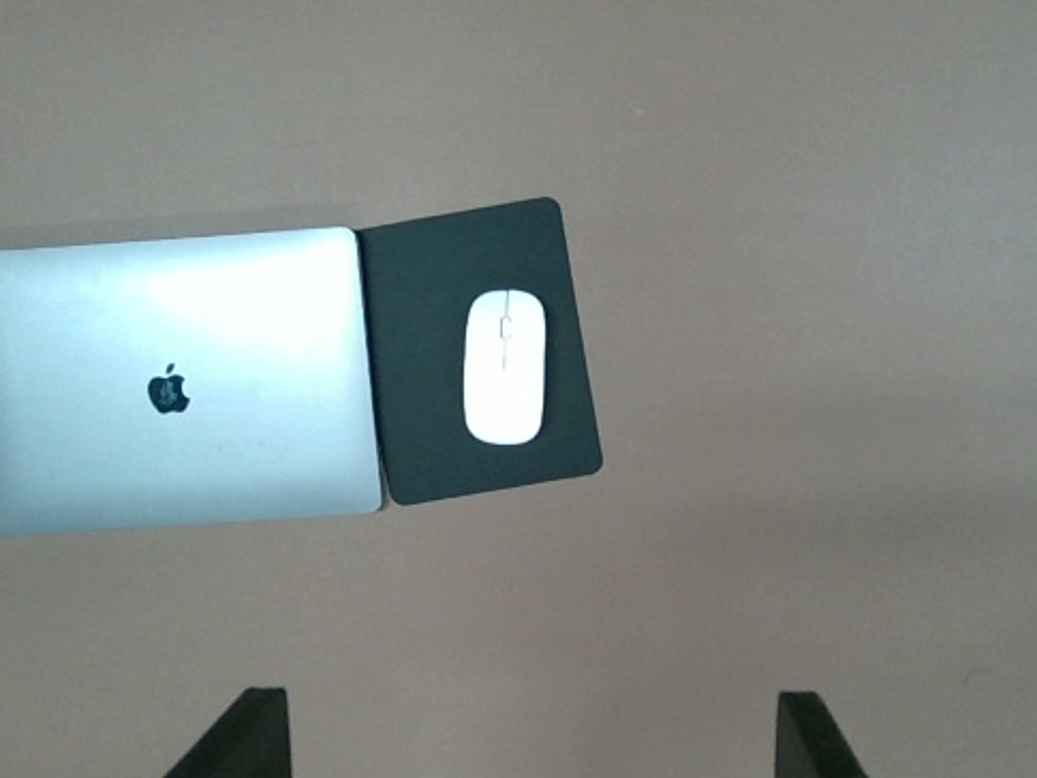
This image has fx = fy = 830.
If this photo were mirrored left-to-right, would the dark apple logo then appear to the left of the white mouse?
no
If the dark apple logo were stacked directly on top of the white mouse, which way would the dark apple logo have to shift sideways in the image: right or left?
right
